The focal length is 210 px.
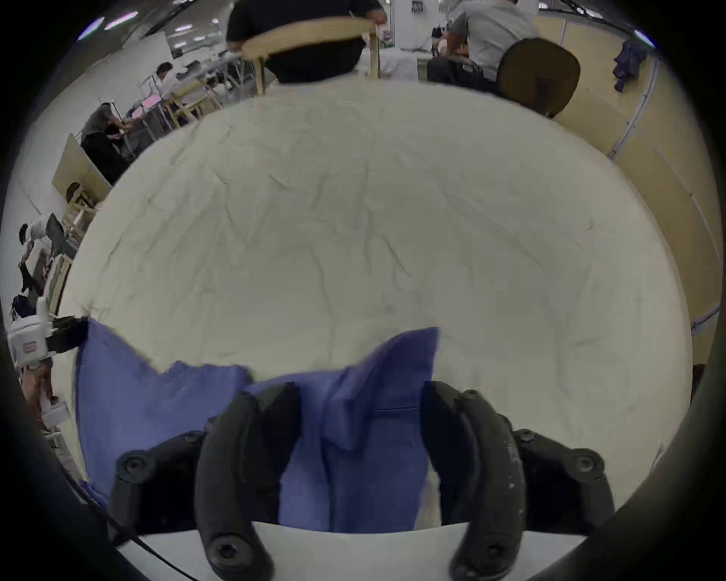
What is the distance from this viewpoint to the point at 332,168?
0.633 feet

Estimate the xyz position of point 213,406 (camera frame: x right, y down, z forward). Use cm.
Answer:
(-9.9, 7.7, 10.6)

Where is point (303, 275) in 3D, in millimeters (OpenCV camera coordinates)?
(-41, -10, 144)

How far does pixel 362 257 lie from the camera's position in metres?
0.15

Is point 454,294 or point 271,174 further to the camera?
point 271,174

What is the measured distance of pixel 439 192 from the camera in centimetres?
17.1

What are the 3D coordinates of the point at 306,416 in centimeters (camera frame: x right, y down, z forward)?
(-3.0, 6.6, 9.8)

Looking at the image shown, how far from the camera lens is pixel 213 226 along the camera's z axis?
174 mm

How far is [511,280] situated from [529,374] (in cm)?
6.7

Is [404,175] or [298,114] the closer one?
[404,175]

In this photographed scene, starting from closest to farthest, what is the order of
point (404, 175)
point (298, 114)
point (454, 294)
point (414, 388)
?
point (414, 388), point (454, 294), point (404, 175), point (298, 114)

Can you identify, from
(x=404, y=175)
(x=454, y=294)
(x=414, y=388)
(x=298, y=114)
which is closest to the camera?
(x=414, y=388)

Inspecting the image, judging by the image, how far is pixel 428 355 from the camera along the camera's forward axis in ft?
0.38

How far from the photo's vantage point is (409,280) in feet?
0.45

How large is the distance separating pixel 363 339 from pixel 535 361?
0.12 metres

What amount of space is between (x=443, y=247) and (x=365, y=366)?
0.324 feet

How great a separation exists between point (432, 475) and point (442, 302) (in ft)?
0.34

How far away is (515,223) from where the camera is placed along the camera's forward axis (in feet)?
0.51

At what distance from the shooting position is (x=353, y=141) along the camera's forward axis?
216 mm

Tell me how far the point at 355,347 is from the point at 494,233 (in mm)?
140

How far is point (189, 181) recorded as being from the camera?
0.22 metres

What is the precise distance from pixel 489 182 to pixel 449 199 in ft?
0.21
